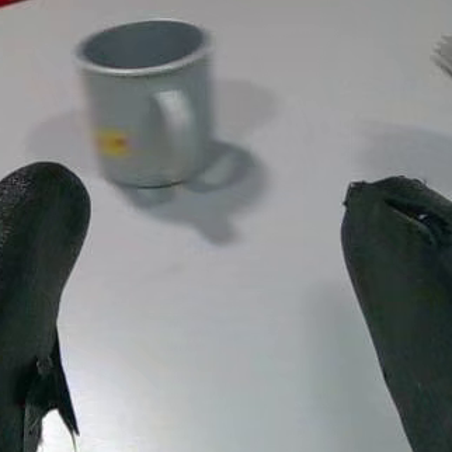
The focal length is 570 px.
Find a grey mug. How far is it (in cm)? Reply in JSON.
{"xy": [139, 100], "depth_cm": 30.4}
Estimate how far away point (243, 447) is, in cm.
20.2
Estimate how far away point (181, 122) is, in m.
0.289
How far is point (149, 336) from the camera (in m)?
0.249
